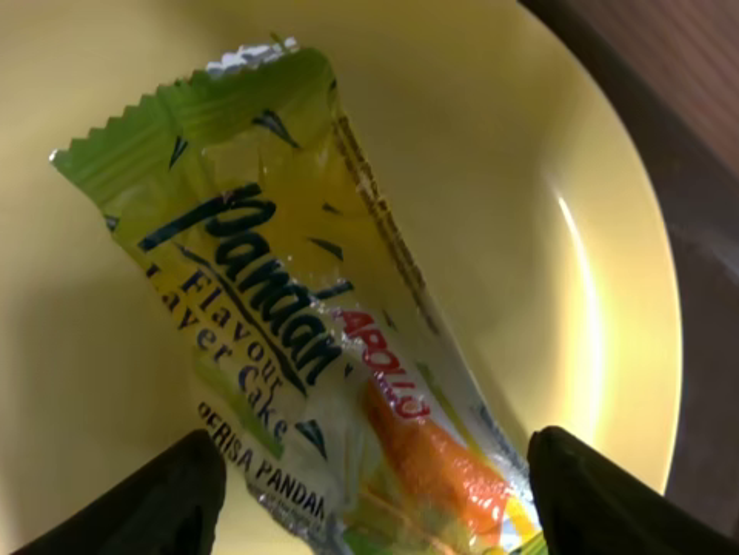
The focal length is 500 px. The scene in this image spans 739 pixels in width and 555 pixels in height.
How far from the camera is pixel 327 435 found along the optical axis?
0.088m

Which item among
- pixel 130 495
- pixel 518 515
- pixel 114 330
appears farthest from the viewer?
pixel 518 515

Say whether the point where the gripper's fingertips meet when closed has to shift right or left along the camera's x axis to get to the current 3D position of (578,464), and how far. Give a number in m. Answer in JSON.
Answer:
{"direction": "right", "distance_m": 0.032}

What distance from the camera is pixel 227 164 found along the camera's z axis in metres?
0.074

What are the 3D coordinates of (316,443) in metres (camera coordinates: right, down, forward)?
(-0.009, 0.029, 0.088)

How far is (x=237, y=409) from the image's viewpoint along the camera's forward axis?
84mm

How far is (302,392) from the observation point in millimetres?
86

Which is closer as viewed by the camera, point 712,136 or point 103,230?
point 103,230

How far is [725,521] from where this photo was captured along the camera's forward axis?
0.608ft

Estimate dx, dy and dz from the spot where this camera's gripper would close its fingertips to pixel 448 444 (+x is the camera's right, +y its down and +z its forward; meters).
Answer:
(0.016, -0.001, 0.002)

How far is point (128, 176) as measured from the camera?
2.73 inches

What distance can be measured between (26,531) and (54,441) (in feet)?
0.054

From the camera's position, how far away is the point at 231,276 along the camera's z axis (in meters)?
0.078

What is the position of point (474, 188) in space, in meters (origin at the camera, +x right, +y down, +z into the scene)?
(0.023, -0.019, 0.110)

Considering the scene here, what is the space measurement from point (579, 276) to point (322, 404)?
7.1cm

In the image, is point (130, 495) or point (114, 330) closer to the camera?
point (130, 495)

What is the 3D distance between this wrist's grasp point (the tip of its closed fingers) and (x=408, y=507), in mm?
13

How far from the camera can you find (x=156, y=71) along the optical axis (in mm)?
79

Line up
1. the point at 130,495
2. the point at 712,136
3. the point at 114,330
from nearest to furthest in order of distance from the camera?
the point at 130,495
the point at 114,330
the point at 712,136

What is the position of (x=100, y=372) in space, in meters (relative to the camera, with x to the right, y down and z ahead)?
(-0.048, 0.017, 0.089)

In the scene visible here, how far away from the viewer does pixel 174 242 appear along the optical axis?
7.4 centimetres

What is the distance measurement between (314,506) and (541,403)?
0.068 m

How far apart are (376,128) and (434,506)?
0.076 metres

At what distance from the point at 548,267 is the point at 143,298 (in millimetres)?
89

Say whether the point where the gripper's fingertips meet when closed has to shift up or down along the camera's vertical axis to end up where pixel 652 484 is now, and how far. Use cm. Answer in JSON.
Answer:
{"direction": "down", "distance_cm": 1.9}

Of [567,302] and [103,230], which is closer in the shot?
[103,230]
